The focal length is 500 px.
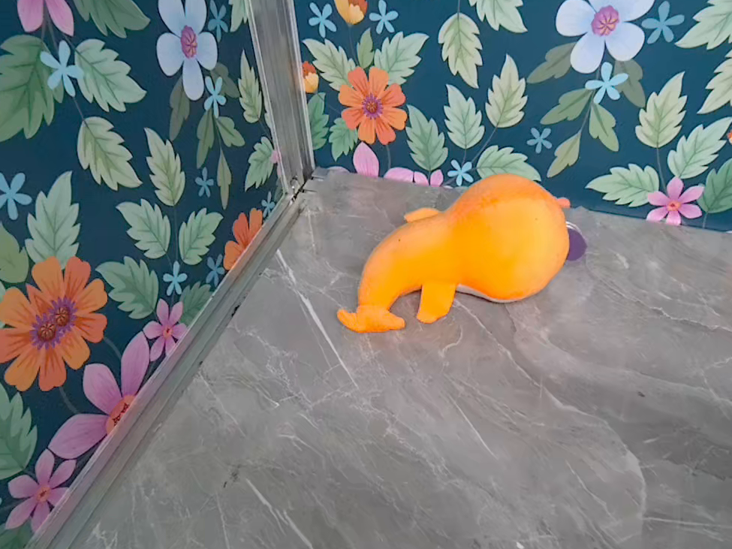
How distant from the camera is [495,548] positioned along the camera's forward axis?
1.048ft

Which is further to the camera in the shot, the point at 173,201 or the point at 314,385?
the point at 173,201

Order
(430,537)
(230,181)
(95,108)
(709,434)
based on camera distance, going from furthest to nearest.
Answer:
(230,181) > (95,108) > (709,434) > (430,537)

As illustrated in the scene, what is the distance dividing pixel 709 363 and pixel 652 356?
4.8 centimetres

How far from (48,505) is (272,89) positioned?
0.479 m

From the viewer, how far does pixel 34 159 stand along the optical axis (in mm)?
391

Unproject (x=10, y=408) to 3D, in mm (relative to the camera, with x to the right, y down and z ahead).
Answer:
(-257, 94, 384)

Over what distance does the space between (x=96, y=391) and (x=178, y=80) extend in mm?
278

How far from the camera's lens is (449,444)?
380 millimetres

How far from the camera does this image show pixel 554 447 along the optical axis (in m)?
0.370

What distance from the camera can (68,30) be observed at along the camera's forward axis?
0.410m

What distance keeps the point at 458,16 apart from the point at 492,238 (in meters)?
0.245

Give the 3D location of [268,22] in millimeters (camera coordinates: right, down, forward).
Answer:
(-106, -259, 622)

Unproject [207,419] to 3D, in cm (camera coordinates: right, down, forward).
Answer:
(-12.8, 11.3, 41.6)

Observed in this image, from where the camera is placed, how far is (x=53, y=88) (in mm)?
401

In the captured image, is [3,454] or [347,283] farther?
[347,283]

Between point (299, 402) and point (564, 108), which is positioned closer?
point (299, 402)

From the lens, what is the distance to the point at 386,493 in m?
0.356

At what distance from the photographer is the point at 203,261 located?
0.584m

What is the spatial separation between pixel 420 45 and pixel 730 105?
1.059 feet

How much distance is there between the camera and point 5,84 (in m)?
0.369

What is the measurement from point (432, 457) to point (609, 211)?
38.7 cm

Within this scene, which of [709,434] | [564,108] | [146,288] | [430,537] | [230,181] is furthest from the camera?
[230,181]
